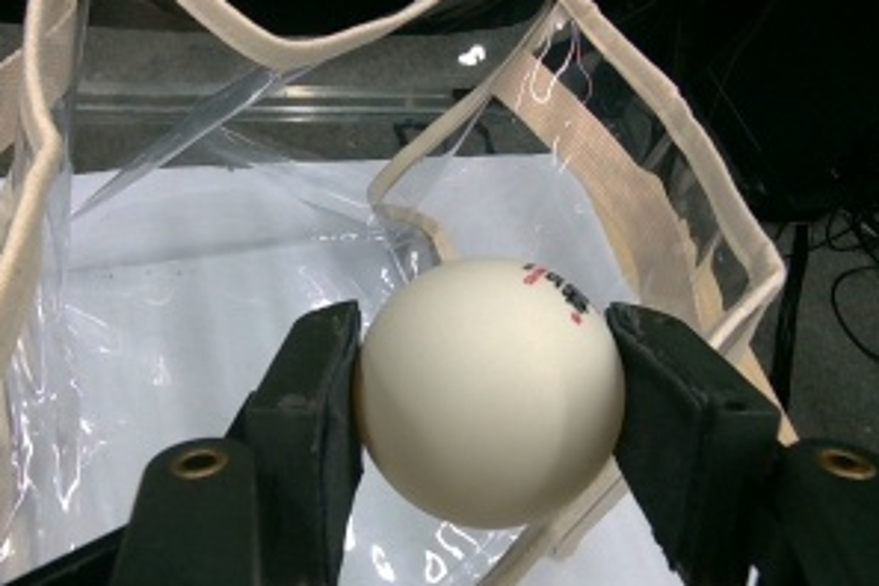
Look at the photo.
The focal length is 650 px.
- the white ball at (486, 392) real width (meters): 0.037
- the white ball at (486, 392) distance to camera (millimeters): 83
